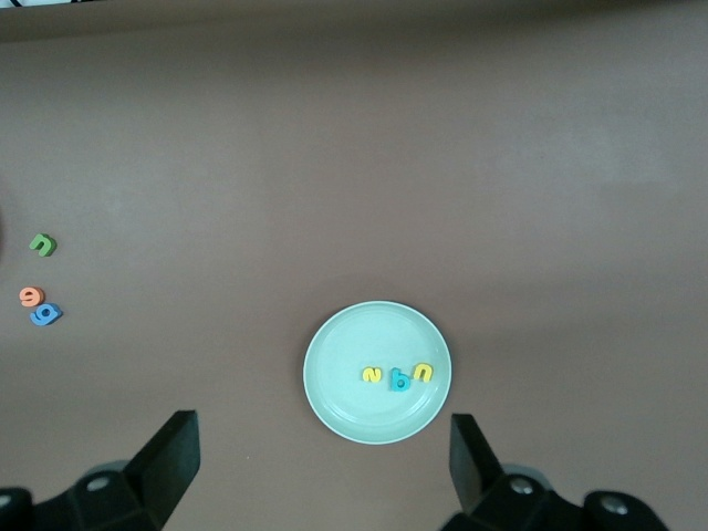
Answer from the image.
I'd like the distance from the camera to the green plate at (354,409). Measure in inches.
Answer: about 23.3 in
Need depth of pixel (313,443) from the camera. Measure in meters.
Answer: about 0.601 m
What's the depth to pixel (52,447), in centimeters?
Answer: about 58.7 cm
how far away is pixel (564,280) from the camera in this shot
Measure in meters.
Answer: about 0.594 m
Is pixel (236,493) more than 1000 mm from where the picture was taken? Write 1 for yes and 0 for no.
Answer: 0
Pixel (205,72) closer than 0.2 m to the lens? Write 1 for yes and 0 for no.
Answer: 0
